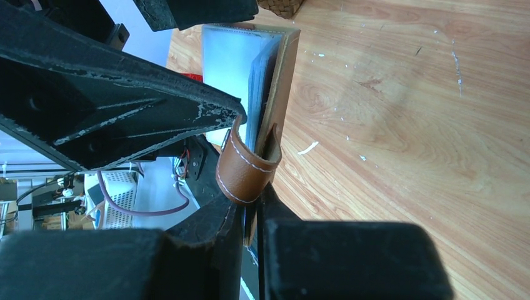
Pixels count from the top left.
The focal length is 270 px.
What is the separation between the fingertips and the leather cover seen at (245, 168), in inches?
2.0
